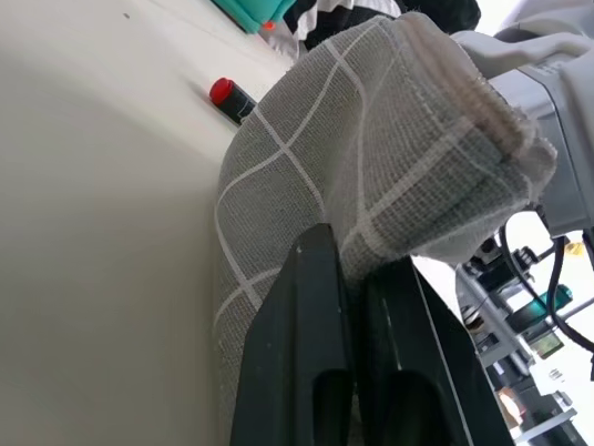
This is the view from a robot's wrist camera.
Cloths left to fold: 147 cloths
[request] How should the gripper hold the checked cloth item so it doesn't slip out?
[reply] Pinch it firmly between both fingers
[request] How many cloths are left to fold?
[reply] There are 147 cloths left to fold.
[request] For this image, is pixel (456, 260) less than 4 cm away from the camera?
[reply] nope
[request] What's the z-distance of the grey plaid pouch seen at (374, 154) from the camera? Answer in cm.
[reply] 6.9
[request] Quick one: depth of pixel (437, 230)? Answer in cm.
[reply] 6.5
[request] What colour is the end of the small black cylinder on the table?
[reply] The end of the small black cylinder is red.
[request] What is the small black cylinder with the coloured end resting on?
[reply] The white surface
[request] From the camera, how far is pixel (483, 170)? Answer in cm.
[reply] 6.0
